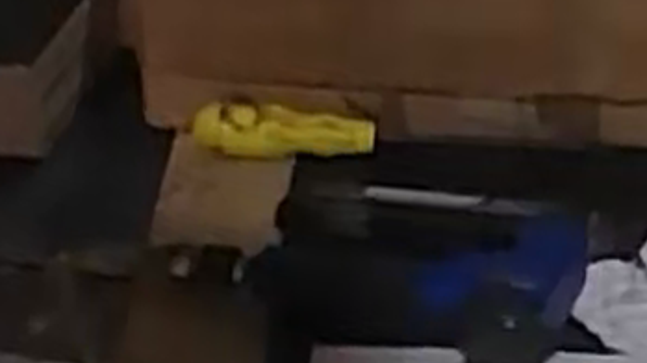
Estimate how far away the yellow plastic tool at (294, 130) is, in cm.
93.6
